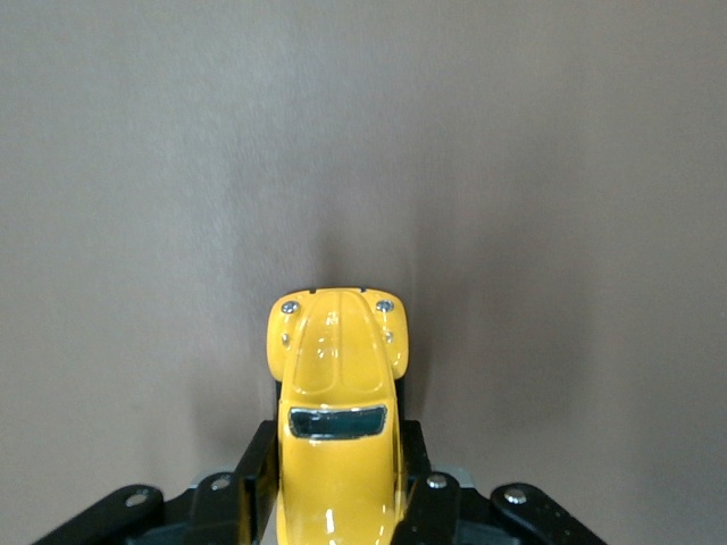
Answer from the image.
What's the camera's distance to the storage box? not in view
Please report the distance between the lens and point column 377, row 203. 15.5 cm
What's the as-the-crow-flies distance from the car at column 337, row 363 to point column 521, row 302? 7.3 cm
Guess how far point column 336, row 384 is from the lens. 13.2 cm
